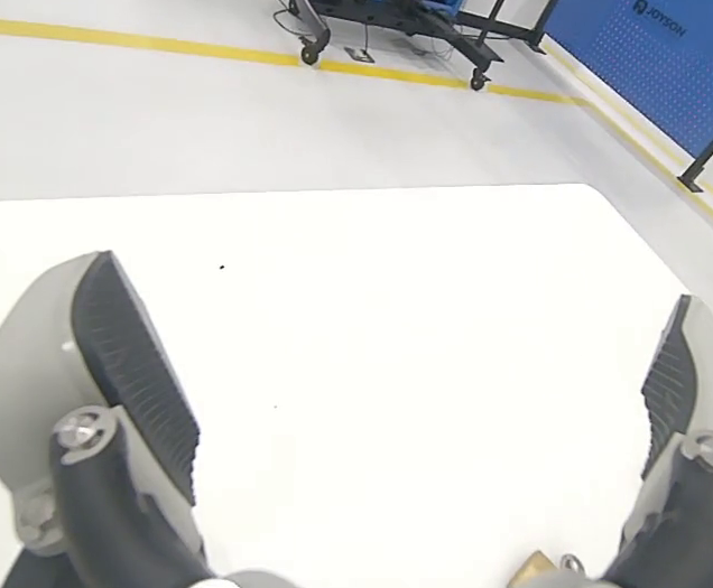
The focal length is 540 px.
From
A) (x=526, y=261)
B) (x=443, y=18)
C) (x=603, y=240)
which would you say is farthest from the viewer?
(x=443, y=18)

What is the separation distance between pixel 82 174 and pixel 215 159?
0.346 m

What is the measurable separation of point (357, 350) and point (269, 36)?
79.94 inches

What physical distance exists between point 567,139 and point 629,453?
8.399ft

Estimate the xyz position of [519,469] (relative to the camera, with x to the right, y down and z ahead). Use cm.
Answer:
(11.7, 12.7, 38.0)

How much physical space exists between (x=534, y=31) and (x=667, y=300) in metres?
3.457

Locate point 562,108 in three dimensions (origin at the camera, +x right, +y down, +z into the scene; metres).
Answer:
(1.178, -1.070, 2.930)

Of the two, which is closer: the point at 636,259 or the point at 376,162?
the point at 636,259

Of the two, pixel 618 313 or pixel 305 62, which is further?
pixel 305 62

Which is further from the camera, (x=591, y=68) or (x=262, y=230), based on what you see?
(x=591, y=68)

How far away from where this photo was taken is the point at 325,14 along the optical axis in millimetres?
2245

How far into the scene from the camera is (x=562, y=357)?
47.4cm

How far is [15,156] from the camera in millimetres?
1264

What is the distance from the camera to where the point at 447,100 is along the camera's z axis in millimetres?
2371

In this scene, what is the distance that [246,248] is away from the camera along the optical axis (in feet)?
1.364

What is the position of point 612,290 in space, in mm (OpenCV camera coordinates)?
(289, -3, 579)

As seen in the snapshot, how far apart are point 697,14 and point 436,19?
1.480 meters

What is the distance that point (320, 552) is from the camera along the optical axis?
29.9cm

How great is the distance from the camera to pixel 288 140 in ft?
5.616

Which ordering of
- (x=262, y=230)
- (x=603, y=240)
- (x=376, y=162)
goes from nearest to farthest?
(x=262, y=230) → (x=603, y=240) → (x=376, y=162)

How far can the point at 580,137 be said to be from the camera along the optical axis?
2.734 meters

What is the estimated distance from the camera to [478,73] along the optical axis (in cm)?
255.2

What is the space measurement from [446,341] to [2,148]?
4.133ft
